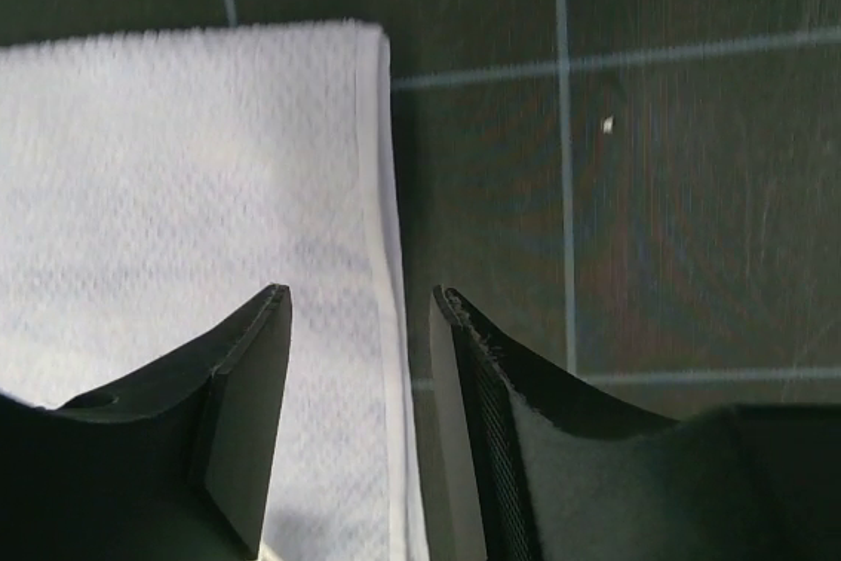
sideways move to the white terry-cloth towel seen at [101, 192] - left by 0.096 meters
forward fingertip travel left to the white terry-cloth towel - 0.067 meters
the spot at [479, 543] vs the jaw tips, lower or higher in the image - lower
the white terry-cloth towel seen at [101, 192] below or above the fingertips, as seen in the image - above
